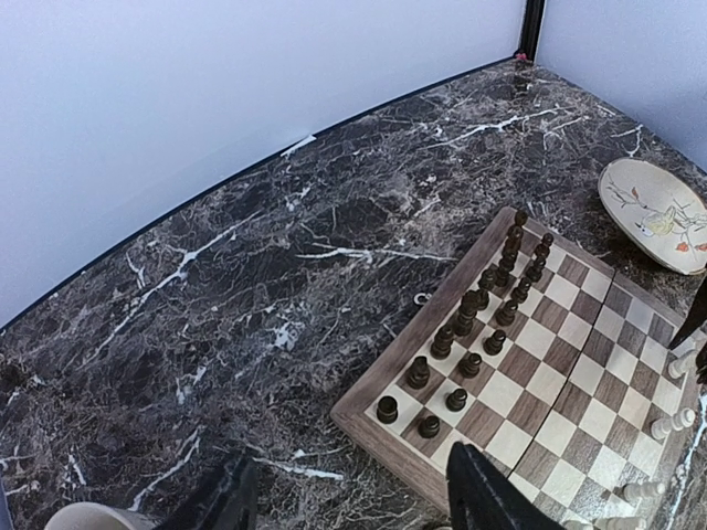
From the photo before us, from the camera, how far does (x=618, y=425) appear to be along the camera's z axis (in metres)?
0.241

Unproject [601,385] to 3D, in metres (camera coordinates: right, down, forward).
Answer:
(0.222, 0.103, 0.264)

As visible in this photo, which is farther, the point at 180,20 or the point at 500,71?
the point at 500,71

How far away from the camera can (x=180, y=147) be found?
1.455 feet

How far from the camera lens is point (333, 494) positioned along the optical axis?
0.876 ft

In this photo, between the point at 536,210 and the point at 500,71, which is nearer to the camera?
the point at 536,210

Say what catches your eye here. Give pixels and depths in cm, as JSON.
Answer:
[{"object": "tabletop", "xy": [221, 309], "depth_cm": 37.8}]

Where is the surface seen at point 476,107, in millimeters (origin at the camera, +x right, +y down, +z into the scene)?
(214, -256, 550)

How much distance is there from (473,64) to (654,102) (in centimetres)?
38.0

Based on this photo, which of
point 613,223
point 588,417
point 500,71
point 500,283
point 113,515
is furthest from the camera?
point 500,71

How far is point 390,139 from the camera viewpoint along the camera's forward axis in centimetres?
51.1

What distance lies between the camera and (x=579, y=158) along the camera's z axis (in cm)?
46.5

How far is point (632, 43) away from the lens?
491mm

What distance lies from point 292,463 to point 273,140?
1.392ft

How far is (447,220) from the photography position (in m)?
0.418

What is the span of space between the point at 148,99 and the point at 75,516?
0.415 meters

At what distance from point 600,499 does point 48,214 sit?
646 millimetres

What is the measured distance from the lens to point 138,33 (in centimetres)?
31.6
